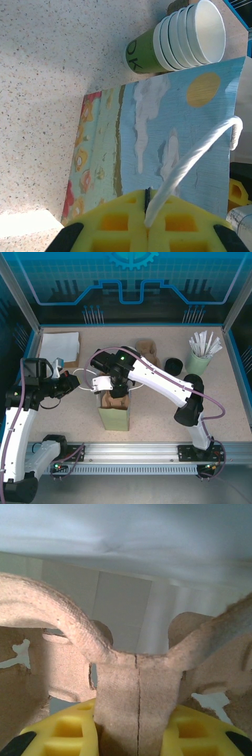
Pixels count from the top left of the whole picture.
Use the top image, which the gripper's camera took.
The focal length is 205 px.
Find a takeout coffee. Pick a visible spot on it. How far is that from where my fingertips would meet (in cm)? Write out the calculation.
Where the fingertips would meet: pixel (147, 200), depth ≈ 9.3 cm
Takeout coffee: pixel (144, 53), depth ≈ 34.5 cm
Forward = object depth - fingertip depth = 34.5 - 9.3 = 25.2 cm
Right of the fingertips ≈ -0.3 cm
Down from the fingertips ≈ -15.6 cm
Straight-line distance = √(forward² + right² + down²) = √(25.2² + (-0.3)² + (-15.6)²) = 29.6 cm
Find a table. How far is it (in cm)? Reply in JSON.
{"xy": [29, 78], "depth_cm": 28.7}
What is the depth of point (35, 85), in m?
0.292
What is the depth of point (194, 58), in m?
0.291
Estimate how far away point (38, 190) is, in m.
0.296
